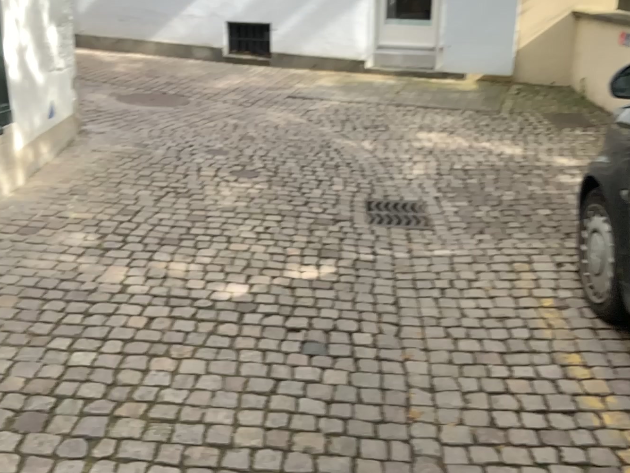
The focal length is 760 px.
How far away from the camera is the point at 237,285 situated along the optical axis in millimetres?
3406

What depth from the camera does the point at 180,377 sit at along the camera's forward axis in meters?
2.66

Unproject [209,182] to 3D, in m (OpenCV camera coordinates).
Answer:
(-0.68, -0.35, 4.84)

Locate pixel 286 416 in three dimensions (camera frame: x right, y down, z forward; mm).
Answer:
(-91, 583, 2482)

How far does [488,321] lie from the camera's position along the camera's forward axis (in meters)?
3.17

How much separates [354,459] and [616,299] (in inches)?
58.6

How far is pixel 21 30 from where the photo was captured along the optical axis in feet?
15.0

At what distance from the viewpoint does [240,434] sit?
238cm

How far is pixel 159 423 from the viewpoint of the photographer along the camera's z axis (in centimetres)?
240

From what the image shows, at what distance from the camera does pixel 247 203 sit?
450cm

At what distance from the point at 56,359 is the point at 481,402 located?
58.8 inches

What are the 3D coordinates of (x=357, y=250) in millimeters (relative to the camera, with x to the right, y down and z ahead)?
(220, 69, 3906)

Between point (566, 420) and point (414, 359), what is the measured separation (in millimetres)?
597

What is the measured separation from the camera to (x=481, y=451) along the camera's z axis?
2.34 m

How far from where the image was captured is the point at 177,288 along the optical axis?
3338 millimetres

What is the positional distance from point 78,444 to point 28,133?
307cm

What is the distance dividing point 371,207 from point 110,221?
1.54m

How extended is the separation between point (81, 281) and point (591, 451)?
2174 millimetres
